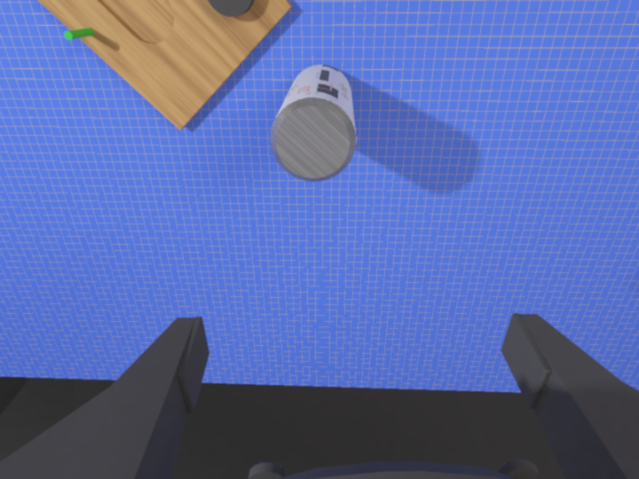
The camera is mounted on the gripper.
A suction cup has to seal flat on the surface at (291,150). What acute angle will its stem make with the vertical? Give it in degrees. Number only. 0
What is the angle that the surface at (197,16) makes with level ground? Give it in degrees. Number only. 0
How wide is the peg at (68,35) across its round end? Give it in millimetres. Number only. 6
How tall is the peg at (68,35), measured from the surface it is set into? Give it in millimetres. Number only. 33
